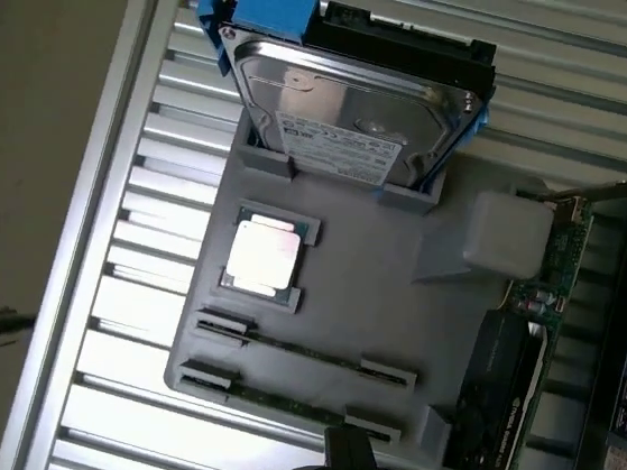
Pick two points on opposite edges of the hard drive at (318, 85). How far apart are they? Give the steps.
Real span ≈ 10.8 cm
Edges: (221, 59), (477, 128)
Span in the image = sqrt((477 - 221)^2 + (128 - 59)^2) = 265 px
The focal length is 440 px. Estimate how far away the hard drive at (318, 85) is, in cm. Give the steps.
Depth = focal length * real span / span in the image = 440 * 10.8 / 265 = 17.9 cm
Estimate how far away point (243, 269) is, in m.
0.29
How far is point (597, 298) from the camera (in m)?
0.30
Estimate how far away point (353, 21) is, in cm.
15.6
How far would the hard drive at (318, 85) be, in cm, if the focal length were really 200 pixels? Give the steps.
Depth = focal length * real span / span in the image = 200 * 10.8 / 265 = 8.2 cm
